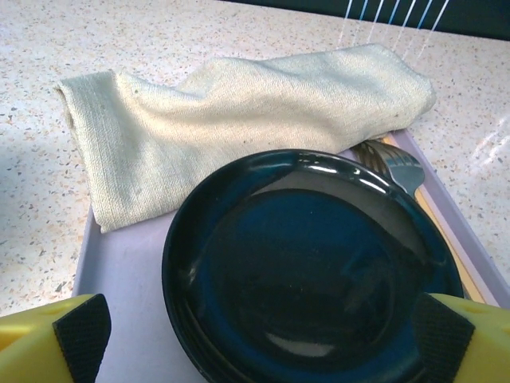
Along the gripper's pointing direction, how far is the fingertip plane from the metal fork seen at <398, 163> (millimetres)? No need to be exact. Digits only.
130
Could you estimate how far the folded cream knit cloth seen at <240, 120> is from the fingertips of the gripper (millimetres)? No need to be exact. Digits only.
143
State the distance between the gripper fingertips and the glossy round black plate seen at <311, 264>. (Unit: millimetres) No need to be exact. Digits only.
77
left/right distance from the fingertips to the metal fork seen at <398, 163>
(Unit: millimetres) No need to be exact. Digits only. Count left as positive.
-94
